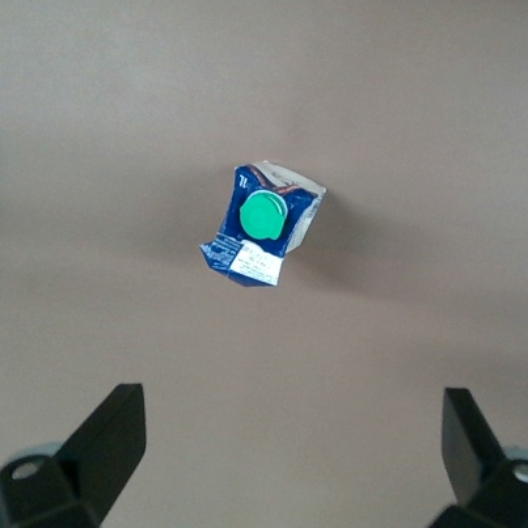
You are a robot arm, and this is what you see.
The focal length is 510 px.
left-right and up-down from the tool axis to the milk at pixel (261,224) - 3.6 centimetres left, 3.2 centimetres up.
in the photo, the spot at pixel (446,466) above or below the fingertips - Below.
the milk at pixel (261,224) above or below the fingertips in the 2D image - Above.
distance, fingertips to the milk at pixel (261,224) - 19.8 centimetres.
